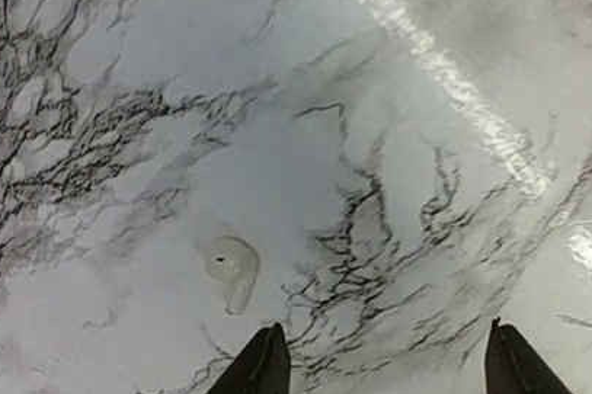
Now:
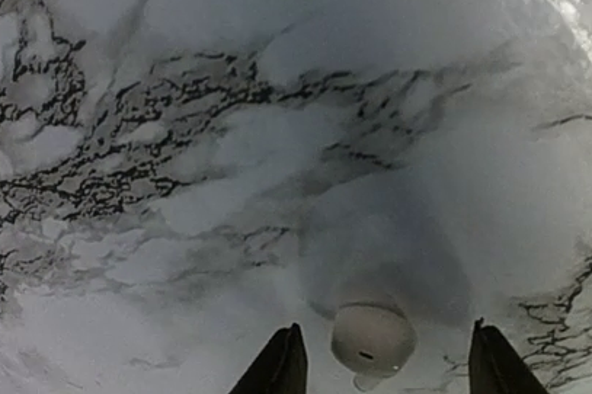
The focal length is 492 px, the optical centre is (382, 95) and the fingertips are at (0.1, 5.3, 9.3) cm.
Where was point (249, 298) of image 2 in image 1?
[160, 244]
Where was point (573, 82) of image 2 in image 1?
[307, 90]
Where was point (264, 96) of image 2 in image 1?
[165, 111]
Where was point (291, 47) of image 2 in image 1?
[178, 84]
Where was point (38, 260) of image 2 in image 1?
[29, 242]
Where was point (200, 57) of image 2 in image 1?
[136, 93]
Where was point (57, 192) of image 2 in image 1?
[52, 184]
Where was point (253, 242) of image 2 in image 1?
[161, 200]
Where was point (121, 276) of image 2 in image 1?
[84, 243]
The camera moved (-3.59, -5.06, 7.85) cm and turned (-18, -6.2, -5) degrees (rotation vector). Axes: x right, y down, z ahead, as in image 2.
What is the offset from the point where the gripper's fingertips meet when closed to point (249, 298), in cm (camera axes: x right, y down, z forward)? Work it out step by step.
Same point in image 1: (160, 244)
Lens distortion: significant, but it mostly cancels in the depth
With the camera's turn undone = (160, 244) rotated by (18, 6.2, 5) degrees = (224, 67)
Shift in y = 67 − 298 = -231 px
Pixels from centre = 67 − 95 = -28 px
Depth = (focal length × move down − pixels from centre × move ahead) ÷ shift = (492 × (-5.06) − (-28) × 7.85) ÷ (-231) = (-2489.52 − (-219.8)) ÷ (-231) = -2269.72 ÷ (-231) = 9.8 cm
Right of the camera ≈ -2.9 cm
Down from the camera ≈ 4.4 cm
From the fingertips = (right, down, depth) − fingertips = (-2.9, 4.4, 9.8) − (0.1, 5.3, 9.3) = (-3.0, -0.9, 0.5) cm
Between the fingers? maybe
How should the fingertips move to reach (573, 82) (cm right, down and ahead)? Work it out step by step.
Same point in image 1: (307, 90)
Lens distortion: small
With the camera's turn undone = (307, 90) rotated by (18, 6.2, 5) degrees = (366, -74)
Shift in x = 366 − 573 = -207 px
Pixels from centre = 366 − 382 = -16 px
Depth = (focal length × move right − pixels from centre × move ahead) ÷ shift = (492 × (-3.59) − (-16) × 7.85) ÷ (-207) = (-1766.28 − (-125.6)) ÷ (-207) = -1640.68 ÷ (-207) = 7.9 cm
Right of the camera = (x − centre x) × depth ÷ focal length = (573 − 382) × 7.9 ÷ 492 = 3.1 cm
Down from the camera = (y − centre y) × depth ÷ focal length = (82 − 95) × 7.9 ÷ 492 = -0.2 cm
From the fingertips = (right, down, depth) − fingertips = (3.1, -0.2, 7.9) − (0.1, 5.3, 9.3) = (3.0, -5.5, -1.4) cm
Between the fingers? no
